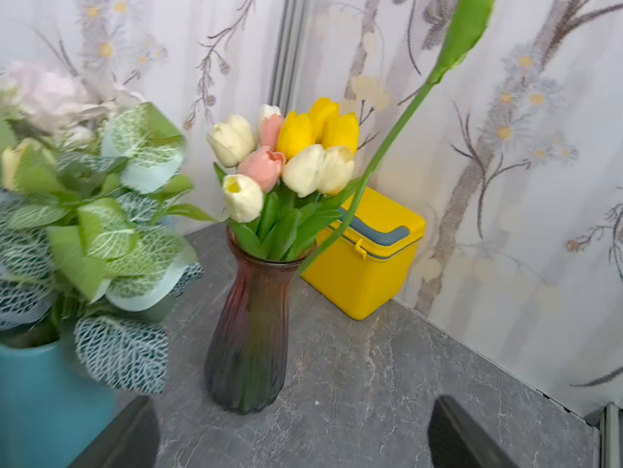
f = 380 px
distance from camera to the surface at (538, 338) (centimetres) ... 67.2
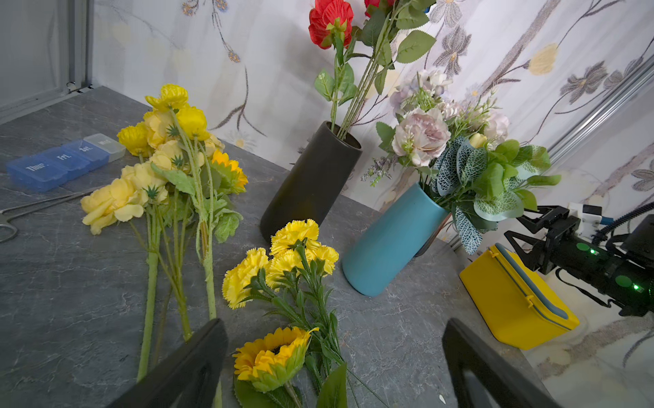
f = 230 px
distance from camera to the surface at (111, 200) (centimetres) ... 25.6
